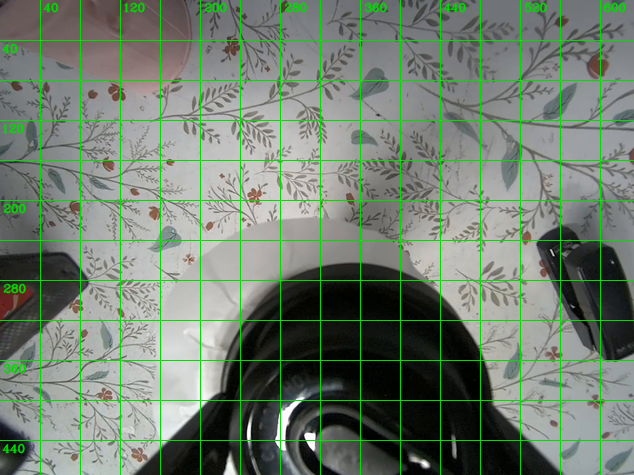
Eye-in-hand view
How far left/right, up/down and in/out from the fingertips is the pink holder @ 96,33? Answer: Head 6.0 in left, 4.5 in up and 5.6 in forward.
